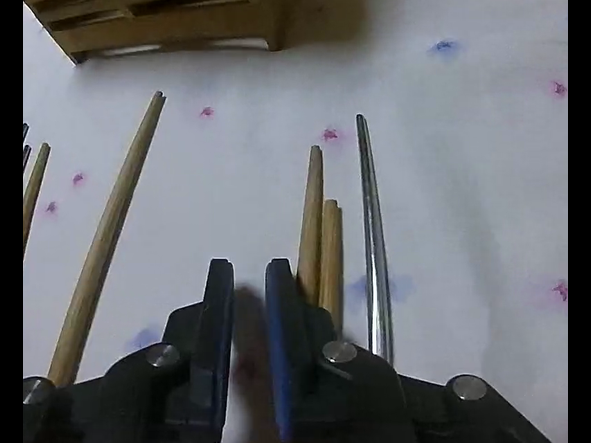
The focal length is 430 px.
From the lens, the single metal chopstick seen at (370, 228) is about 12.9 cm away.
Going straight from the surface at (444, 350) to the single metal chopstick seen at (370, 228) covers 4.4 cm.
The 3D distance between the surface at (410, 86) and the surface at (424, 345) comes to 9.3 cm.
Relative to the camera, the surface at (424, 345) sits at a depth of 11.0 cm.
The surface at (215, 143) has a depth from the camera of 16.1 cm.
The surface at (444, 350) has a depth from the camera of 10.8 cm.
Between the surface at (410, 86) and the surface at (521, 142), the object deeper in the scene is the surface at (410, 86).
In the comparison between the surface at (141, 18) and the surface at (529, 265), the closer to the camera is the surface at (529, 265).
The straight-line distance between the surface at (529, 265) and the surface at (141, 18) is 19.2 cm.
